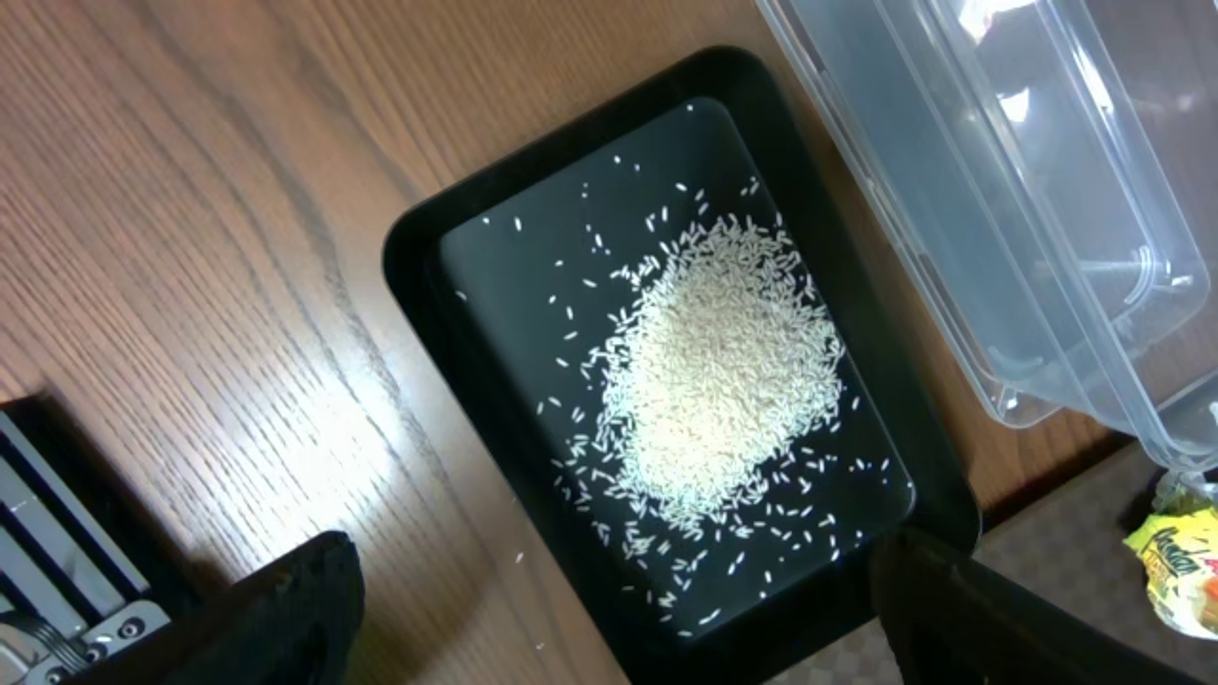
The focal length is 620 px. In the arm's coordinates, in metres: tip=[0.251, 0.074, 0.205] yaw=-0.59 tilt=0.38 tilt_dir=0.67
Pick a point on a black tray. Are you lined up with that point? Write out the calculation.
Black tray: pixel (699, 126)
Going straight down, the gripper lands at: (559, 369)
Error right in the image: about 0.067 m
Error up in the image: about 0.118 m
Image right, in the arm's axes = (cos(yaw), sin(yaw)) = (cos(-0.59), sin(-0.59)) = (0.831, -0.556)
Image up, in the arm's axes = (-sin(yaw), cos(yaw)) = (0.556, 0.831)
Move = error right * image right + error up * image up = 0.067 * (0.831, -0.556) + 0.118 * (0.556, 0.831) = (0.121, 0.061) m
Target = tip + move = (0.251, 0.074) + (0.121, 0.061) = (0.372, 0.135) m
Length of the move = sqrt(0.121^2 + 0.061^2) = 0.136 m
Lined up (within 0.02 m)? 0.136 >= 0.02, so no
